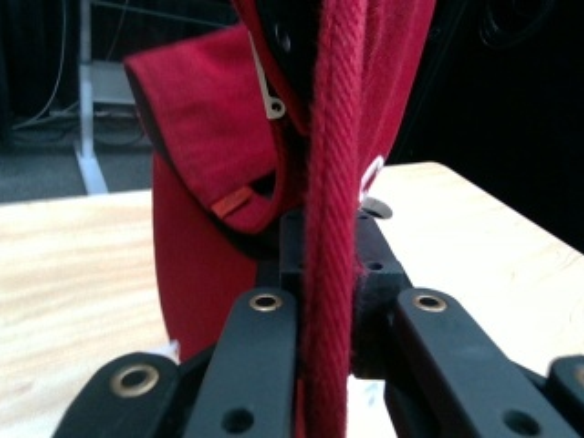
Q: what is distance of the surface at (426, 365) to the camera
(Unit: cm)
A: 6.1 cm
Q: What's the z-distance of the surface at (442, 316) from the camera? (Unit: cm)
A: 7.0 cm
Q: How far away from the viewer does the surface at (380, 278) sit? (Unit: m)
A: 0.081 m
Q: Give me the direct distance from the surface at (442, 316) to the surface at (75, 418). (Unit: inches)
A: 2.3 in
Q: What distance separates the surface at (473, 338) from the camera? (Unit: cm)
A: 6.4 cm
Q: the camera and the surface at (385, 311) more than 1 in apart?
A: yes
